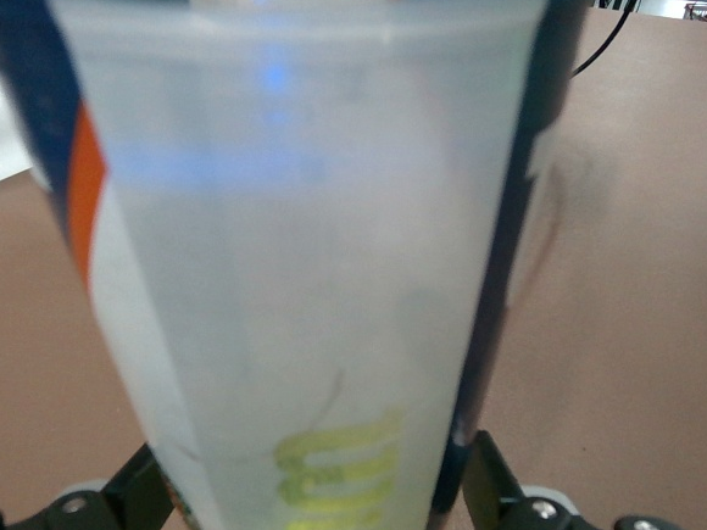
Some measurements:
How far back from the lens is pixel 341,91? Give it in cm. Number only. 6.3
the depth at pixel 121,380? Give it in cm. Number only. 25.2
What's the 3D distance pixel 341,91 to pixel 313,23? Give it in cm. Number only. 0.9
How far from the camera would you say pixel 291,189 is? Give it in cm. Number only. 6.8
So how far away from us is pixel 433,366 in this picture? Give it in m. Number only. 0.090
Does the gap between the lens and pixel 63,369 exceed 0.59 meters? No
